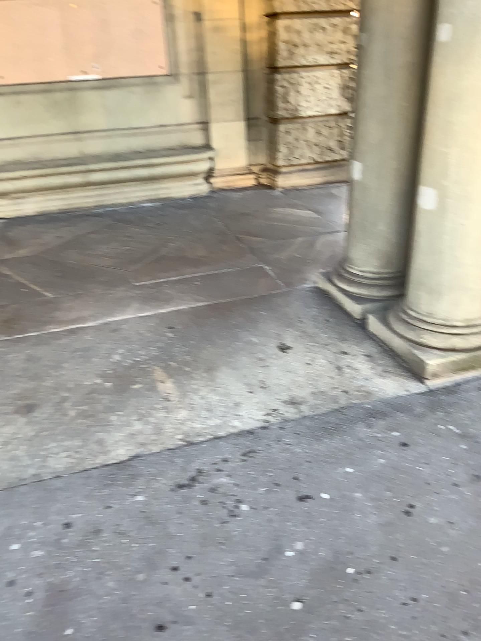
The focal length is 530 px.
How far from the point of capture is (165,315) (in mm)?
3377

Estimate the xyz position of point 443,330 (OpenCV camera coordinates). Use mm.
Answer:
(987, 82, 2572)

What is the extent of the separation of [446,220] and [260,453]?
4.34 feet

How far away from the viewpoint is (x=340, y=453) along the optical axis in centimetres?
220

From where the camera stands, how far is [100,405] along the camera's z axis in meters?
2.56

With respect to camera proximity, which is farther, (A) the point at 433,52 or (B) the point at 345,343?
(B) the point at 345,343

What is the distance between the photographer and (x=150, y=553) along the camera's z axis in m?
1.80

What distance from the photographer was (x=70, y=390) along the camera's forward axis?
2.68 metres

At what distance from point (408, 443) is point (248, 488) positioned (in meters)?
0.71

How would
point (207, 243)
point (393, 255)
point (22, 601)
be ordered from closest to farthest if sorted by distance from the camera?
point (22, 601) < point (393, 255) < point (207, 243)

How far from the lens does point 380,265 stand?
3.18 metres

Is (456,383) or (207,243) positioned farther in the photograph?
(207,243)

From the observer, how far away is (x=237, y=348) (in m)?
2.98

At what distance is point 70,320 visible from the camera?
337 centimetres

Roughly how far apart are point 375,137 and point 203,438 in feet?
6.10

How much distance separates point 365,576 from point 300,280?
2341 mm

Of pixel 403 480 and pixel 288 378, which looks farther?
pixel 288 378

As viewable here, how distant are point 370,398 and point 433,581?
958mm

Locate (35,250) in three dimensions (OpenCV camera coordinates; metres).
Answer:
(-1.78, -0.55, 4.63)

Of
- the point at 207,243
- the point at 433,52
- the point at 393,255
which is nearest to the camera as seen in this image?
the point at 433,52

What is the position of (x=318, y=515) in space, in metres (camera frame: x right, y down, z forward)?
(0.28, 0.73, 1.92)

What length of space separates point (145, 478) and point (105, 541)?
30 centimetres

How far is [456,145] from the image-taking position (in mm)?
2240
